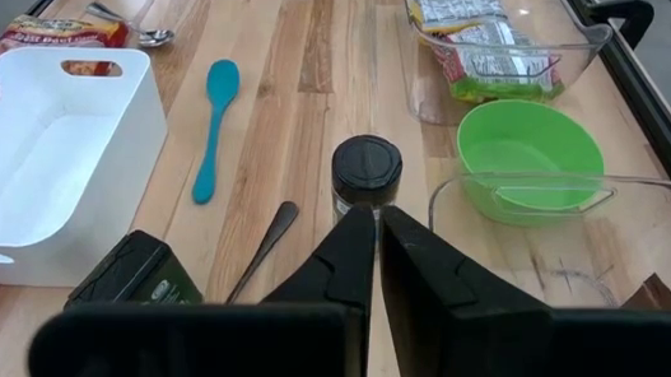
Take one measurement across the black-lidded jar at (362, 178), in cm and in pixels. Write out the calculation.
True span ≈ 4.0 cm
Endpoints: (332, 178), (399, 178)
Span in the image = 399 − 332 = 67 px
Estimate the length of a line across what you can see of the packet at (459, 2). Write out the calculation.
True span ≈ 11.1 cm
Endpoints: (407, 4), (499, 2)
Span in the image = √((499 − 407)² + (4 − 2)²) = 92 px
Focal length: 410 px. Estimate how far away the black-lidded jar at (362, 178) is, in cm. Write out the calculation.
Distance = focal length × true span ÷ span in the image = 410 × 4.0 ÷ 67 = 24.5 cm
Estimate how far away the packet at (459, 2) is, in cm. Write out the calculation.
Distance = focal length × true span ÷ span in the image = 410 × 11.1 ÷ 92 = 49.5 cm
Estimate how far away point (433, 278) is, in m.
0.065
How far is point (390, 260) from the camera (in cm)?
8.7
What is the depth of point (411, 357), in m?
0.075
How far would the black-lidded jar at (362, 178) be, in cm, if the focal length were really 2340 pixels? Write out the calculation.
Distance = focal length × true span ÷ span in the image = 2340 × 4.0 ÷ 67 = 139.7 cm
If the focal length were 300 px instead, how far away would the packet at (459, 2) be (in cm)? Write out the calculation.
Distance = focal length × true span ÷ span in the image = 300 × 11.1 ÷ 92 = 36.2 cm
